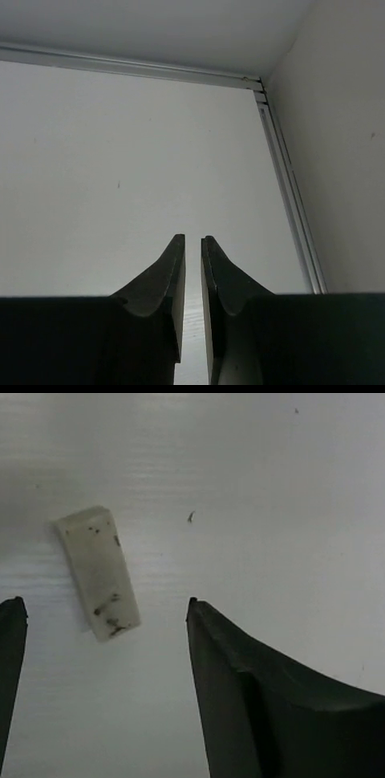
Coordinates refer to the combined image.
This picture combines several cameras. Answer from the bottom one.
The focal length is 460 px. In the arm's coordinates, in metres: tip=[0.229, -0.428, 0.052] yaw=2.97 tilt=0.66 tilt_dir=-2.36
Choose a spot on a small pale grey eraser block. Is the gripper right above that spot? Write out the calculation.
Small pale grey eraser block: at (98, 573)
Spot straight below the gripper: (73, 576)
Gap right in the picture ≈ 0.010 m
Gap up in the picture ≈ 0.000 m
Picture right, in the arm's axes = (cos(yaw), sin(yaw)) = (cos(2.97), sin(2.97)) = (-0.985, 0.171)
Picture up, in the arm's axes = (-sin(yaw), cos(yaw)) = (-0.171, -0.985)
Move = gap right * picture right + gap up * picture up = 0.010 * (-0.985, 0.171) + 0.000 * (-0.171, -0.985) = (-0.010, 0.002) m
Target = tip + move = (0.229, -0.428) + (-0.010, 0.002) = (0.219, -0.426) m
Distance to move = sqrt((-0.010)^2 + 0.002^2) = 0.010 m
Lined up (within 0.02 m)? 0.010 < 0.02, so yes
